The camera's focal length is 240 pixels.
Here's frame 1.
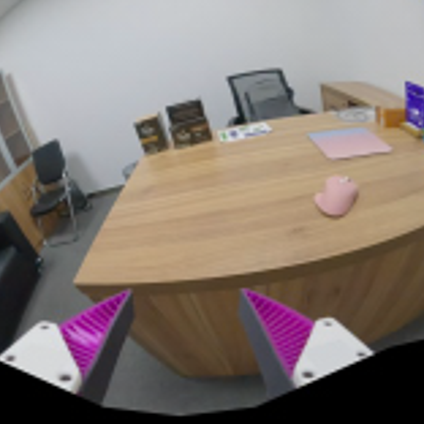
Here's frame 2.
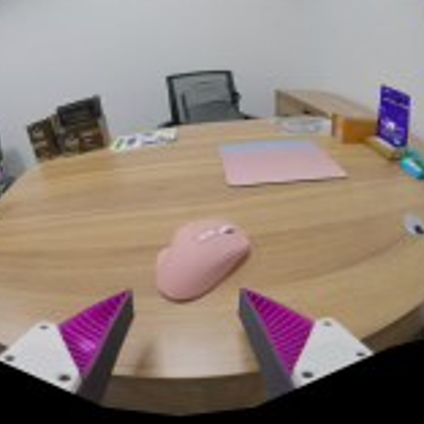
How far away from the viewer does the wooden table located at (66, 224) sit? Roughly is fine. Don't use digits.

Thirty-six centimetres

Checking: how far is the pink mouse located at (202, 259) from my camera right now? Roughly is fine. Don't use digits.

Twenty-five centimetres

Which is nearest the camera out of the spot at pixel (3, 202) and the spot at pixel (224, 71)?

The spot at pixel (3, 202)

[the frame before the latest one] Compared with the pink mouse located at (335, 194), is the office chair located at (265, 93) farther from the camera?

Yep

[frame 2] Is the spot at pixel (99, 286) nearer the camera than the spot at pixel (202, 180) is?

Yep

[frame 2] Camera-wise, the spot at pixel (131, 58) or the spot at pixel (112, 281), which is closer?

The spot at pixel (112, 281)

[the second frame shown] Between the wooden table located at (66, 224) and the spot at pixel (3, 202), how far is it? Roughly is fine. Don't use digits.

Thirty-one centimetres

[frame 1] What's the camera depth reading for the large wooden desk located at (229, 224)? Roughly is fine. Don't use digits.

Forty-eight centimetres

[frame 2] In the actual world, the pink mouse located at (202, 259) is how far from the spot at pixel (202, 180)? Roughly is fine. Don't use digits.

Twenty-three centimetres

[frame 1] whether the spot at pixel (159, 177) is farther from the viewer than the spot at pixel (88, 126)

Nope

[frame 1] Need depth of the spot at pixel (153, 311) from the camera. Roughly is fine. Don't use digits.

Forty-seven centimetres

